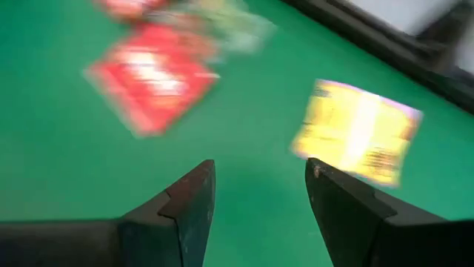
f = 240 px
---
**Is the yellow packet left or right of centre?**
Right

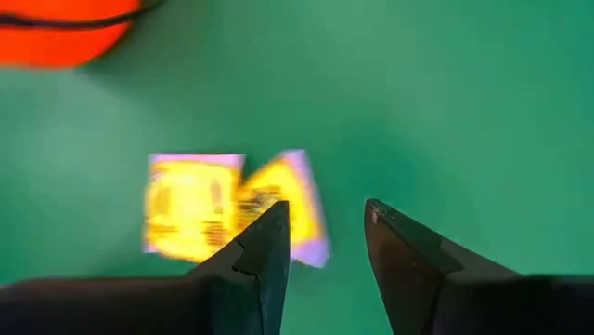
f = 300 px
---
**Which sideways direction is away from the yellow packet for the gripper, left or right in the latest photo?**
Right

